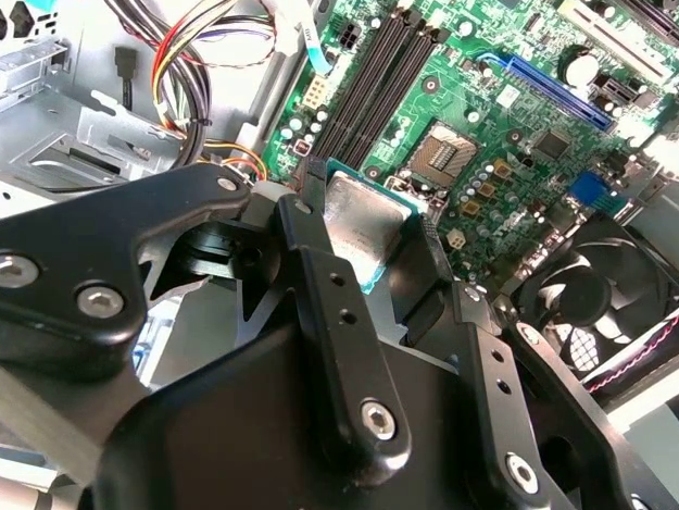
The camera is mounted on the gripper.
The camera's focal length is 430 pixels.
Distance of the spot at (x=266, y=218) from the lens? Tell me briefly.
The spot at (x=266, y=218) has a depth from the camera of 11.3 cm.
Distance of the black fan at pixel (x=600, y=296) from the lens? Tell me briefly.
The black fan at pixel (x=600, y=296) has a depth from the camera of 26.5 cm.
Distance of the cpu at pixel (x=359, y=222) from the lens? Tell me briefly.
The cpu at pixel (x=359, y=222) has a depth from the camera of 15.0 cm.
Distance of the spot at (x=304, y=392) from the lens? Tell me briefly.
The spot at (x=304, y=392) has a depth from the camera of 7.2 cm.
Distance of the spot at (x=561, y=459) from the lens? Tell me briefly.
The spot at (x=561, y=459) has a depth from the camera of 9.8 cm.
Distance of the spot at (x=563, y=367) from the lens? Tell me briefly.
The spot at (x=563, y=367) has a depth from the camera of 11.4 cm.
